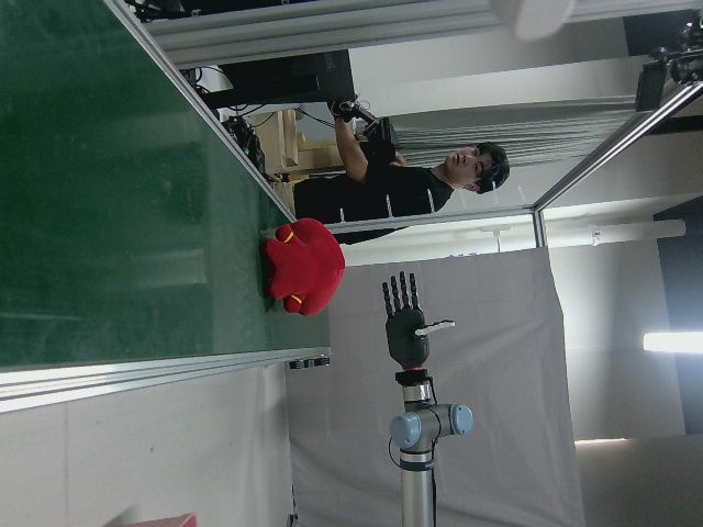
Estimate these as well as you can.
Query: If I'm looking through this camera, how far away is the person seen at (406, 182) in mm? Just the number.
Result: 1940
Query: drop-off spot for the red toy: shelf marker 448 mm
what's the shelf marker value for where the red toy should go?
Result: 448 mm
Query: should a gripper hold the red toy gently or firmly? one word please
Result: gently
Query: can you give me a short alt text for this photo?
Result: a sideways view of a green work surface with a red plush toy, a robot arm with a black hand, and a man in a black shirt.
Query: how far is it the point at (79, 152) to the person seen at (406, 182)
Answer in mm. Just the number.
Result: 1695
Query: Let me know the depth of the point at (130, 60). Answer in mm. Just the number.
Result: 382
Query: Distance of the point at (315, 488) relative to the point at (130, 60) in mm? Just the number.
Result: 1613
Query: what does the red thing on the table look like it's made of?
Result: it looks like soft, plush fabric.
